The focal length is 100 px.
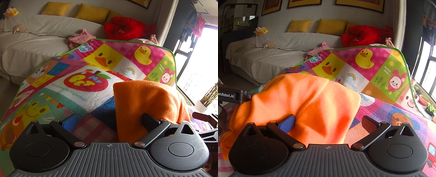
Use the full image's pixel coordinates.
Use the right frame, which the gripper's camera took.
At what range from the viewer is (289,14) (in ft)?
4.398

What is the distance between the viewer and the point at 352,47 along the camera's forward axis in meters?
0.607

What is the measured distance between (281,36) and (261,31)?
0.751m

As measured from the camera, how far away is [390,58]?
1.473ft

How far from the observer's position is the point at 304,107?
0.418ft

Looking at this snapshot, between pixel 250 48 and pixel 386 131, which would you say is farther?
pixel 250 48

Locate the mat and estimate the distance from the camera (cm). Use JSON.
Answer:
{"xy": [375, 70], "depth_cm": 49.9}

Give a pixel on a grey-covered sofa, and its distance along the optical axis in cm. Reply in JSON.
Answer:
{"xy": [279, 54], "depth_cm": 100.1}

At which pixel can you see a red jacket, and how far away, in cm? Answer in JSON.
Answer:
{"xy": [361, 35], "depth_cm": 88.0}

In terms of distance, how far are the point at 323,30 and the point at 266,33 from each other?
1380 millimetres

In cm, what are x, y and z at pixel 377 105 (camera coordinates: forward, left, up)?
(29.1, -15.4, -4.0)

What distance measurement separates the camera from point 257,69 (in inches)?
34.96

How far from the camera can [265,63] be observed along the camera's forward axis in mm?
830

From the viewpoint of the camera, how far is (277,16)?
142.2 centimetres

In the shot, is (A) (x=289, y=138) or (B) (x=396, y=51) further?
(B) (x=396, y=51)

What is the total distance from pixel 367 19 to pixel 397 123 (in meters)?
1.369

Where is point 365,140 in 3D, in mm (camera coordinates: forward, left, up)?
(63, -27, -34)

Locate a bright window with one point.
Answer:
(428, 68)

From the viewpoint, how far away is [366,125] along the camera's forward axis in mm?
115

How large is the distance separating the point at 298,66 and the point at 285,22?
4.578ft

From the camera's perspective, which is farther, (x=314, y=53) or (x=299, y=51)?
(x=299, y=51)
